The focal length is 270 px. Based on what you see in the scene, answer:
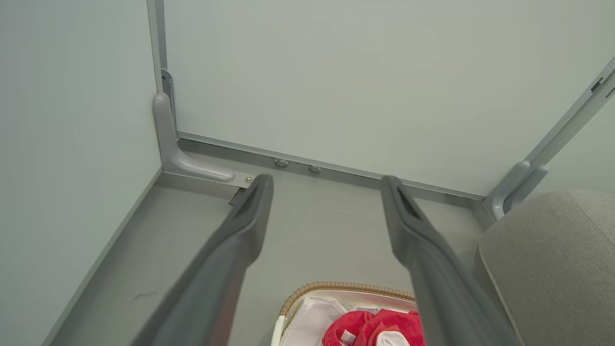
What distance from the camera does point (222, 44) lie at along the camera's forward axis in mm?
547

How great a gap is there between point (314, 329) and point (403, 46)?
55.6 cm

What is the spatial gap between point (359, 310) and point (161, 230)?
0.432 m

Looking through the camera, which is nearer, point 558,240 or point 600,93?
point 558,240

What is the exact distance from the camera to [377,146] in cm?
70.4

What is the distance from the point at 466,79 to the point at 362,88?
0.770 ft

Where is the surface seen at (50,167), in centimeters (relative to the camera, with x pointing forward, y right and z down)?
(29.3, -28.2, -0.6)

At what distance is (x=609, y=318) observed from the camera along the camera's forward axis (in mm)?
330

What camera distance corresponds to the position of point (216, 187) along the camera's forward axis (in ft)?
2.276

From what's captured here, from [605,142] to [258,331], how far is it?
3.283 feet

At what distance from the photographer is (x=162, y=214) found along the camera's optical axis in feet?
1.977

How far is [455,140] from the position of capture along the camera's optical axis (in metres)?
0.684

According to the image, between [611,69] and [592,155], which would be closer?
[611,69]

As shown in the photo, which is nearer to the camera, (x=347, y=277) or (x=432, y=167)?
(x=347, y=277)

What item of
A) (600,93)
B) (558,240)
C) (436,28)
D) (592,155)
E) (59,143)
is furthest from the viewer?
(592,155)

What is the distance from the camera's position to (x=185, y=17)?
51.6 cm

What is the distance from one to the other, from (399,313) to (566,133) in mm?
692

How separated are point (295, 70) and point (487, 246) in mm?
573

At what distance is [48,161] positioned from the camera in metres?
0.289

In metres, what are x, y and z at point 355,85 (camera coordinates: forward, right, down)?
(0.595, 0.110, -0.199)

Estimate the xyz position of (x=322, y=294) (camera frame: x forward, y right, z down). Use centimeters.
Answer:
(41.5, 2.4, 18.8)

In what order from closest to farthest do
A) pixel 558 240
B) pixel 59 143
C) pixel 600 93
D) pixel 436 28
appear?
pixel 59 143, pixel 558 240, pixel 436 28, pixel 600 93

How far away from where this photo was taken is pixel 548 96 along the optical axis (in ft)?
1.943
